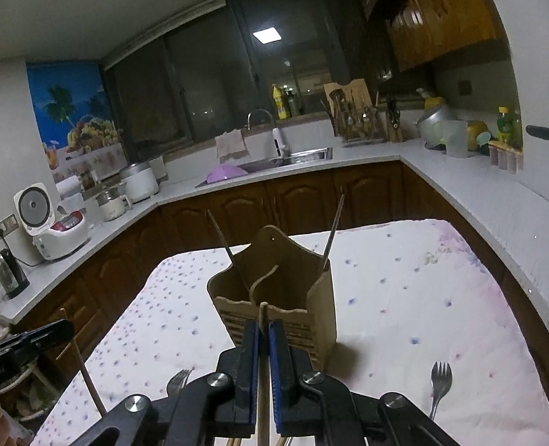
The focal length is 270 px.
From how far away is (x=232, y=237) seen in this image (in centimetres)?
155.7

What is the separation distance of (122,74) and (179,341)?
255.8 cm

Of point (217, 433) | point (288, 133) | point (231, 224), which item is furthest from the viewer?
point (288, 133)

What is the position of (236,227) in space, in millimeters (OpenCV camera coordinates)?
(-217, 24, 1522)

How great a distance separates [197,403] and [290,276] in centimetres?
28.4

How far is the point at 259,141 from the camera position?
72.47 inches

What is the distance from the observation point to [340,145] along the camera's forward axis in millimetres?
1698

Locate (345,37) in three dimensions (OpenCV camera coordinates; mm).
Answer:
(527, -1366, 1557)

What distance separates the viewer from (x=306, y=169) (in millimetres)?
1305

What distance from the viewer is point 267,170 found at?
55.10 inches

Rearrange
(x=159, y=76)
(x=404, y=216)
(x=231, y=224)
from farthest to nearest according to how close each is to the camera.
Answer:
1. (x=159, y=76)
2. (x=231, y=224)
3. (x=404, y=216)

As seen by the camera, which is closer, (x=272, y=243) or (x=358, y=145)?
(x=272, y=243)

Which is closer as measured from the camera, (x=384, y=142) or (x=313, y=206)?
(x=313, y=206)

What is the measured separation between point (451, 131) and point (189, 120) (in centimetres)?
189.4

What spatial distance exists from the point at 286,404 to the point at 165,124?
2418 millimetres

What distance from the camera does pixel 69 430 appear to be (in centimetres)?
23.6

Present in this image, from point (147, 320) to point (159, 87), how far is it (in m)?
2.159

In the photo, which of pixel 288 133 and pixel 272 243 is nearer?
pixel 272 243

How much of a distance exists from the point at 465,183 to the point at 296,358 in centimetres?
83.6

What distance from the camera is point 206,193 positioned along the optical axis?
4.835 ft

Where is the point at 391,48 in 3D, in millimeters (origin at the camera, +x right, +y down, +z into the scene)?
(852, -1294, 1502)

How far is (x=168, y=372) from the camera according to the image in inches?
14.15

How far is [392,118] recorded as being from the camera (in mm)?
1401
